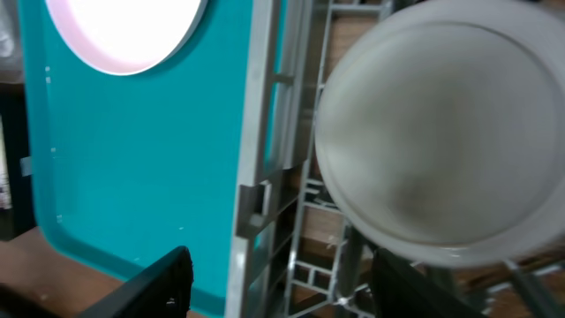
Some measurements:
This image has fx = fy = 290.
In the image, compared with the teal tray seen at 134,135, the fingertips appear lower.
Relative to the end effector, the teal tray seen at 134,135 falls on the left.
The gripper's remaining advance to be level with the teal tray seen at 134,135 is 8.2 in.
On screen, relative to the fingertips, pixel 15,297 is lower.
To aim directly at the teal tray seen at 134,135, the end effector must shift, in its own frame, down.
